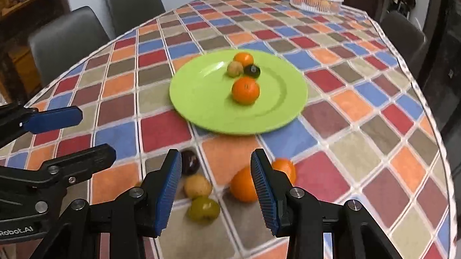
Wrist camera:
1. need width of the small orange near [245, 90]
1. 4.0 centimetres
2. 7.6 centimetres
1.
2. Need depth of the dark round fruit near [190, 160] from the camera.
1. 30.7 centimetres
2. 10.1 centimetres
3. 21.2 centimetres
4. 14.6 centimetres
3.
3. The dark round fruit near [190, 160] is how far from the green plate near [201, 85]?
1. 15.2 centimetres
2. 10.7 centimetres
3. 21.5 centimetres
1.
